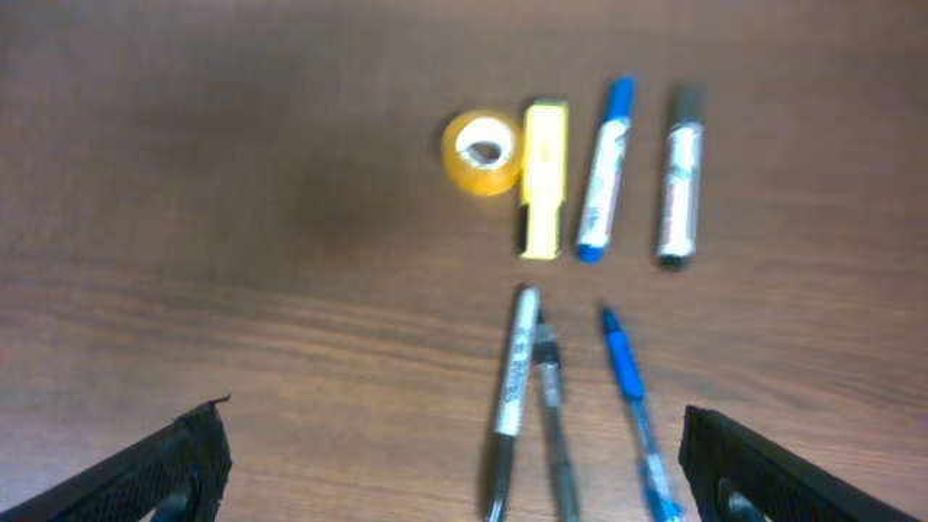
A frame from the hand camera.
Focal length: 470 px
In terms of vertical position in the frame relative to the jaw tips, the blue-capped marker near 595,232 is further up.
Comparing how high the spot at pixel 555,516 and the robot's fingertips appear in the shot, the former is lower.
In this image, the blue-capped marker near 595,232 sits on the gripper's right.
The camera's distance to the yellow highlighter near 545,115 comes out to 0.32m.
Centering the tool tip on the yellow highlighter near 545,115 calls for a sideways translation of 0.06m to the right.
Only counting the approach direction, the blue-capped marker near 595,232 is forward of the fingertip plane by 0.20m.
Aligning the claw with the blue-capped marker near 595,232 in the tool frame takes 0.08m to the right and 0.04m down.
